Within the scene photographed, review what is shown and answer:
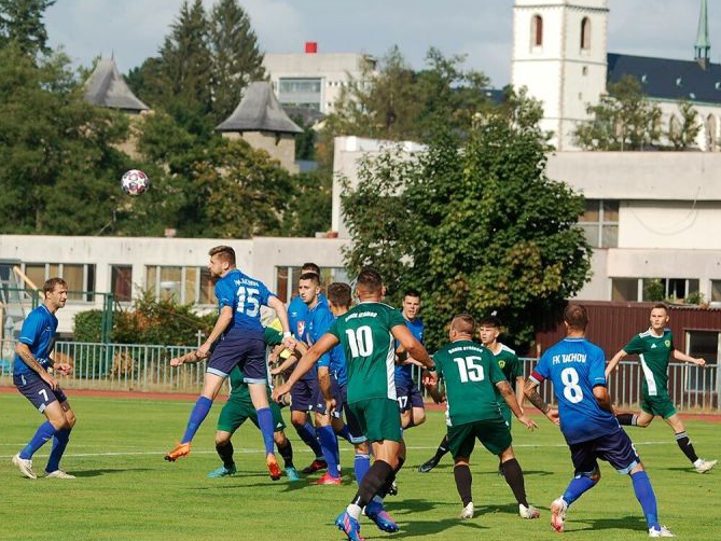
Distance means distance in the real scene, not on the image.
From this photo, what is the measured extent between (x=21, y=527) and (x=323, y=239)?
5490cm

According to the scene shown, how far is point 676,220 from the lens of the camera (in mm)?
63175

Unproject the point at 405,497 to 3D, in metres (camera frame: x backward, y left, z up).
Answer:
(-16.46, -0.43, -2.16)

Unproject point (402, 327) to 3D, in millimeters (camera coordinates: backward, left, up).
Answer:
(-13131, -320, -431)

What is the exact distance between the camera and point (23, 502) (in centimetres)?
1479

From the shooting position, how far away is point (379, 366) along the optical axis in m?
13.2

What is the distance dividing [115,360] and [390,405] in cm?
3032

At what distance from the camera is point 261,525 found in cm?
1367

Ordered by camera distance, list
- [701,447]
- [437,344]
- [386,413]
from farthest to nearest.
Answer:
[437,344] > [701,447] > [386,413]

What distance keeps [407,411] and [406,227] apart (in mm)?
30451

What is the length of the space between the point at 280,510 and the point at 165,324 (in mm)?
35622

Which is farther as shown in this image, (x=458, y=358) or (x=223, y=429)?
(x=223, y=429)

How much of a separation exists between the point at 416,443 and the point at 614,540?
40.1ft

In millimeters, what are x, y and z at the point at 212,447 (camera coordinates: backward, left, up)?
(-22743, 1948, -2339)

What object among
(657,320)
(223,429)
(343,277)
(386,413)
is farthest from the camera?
(343,277)

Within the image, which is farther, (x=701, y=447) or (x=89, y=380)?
(x=89, y=380)

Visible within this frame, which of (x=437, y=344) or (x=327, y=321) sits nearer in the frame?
(x=327, y=321)

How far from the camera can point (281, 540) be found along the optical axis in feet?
41.7

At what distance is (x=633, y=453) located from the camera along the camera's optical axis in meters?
13.7

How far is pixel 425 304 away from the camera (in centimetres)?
4749

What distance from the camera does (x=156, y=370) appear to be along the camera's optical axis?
4231cm

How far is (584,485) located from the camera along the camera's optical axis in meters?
13.7

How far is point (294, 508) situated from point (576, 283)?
3359 cm
